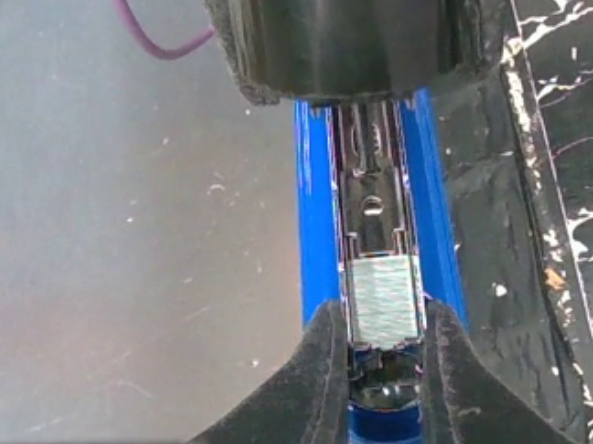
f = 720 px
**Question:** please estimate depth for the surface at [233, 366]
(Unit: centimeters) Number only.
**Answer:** 47.7

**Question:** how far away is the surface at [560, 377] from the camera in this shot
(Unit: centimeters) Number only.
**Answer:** 36.3

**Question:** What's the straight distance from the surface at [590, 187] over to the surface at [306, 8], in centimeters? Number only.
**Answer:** 32.5

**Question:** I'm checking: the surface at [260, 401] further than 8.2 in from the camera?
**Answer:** no

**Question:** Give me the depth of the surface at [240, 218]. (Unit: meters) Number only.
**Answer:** 0.498

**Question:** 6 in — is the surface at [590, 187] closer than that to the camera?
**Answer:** no

